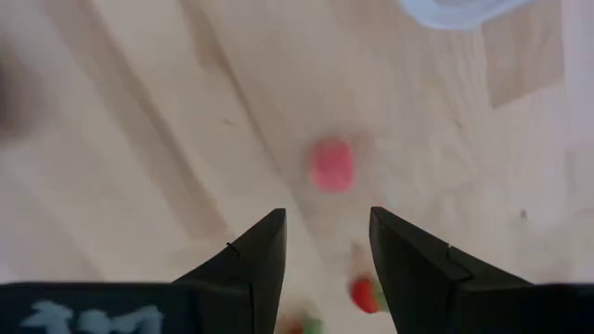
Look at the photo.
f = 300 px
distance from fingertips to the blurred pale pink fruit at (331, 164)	86 mm
